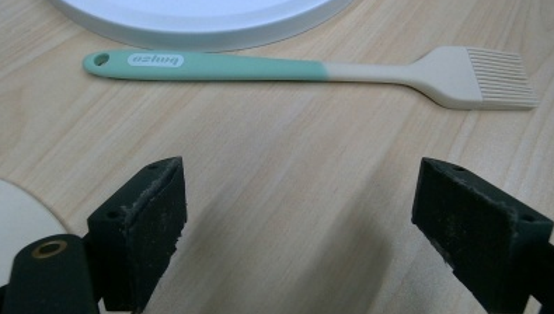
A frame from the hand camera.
distance camera the spot at pixel (551, 267)
a. 2.2 centimeters
b. 3.6 centimeters
c. 6.0 centimeters
d. 10.0 centimeters

c

Please compute the straight-line distance between the spot at pixel (411, 128) and the spot at pixel (225, 80).
a. 2.6 centimeters
b. 8.6 centimeters
c. 15.6 centimeters
d. 4.7 centimeters

b

Measure the straight-line distance from the pastry brush at (257, 66) to the spot at pixel (551, 267).
a. 11.7 centimeters
b. 5.6 centimeters
c. 1.3 centimeters
d. 2.7 centimeters

a

How far away from the viewer does the pastry brush at (257, 66) sit?
a. 28.0 centimeters
b. 3.2 centimeters
c. 6.6 centimeters
d. 13.6 centimeters

d

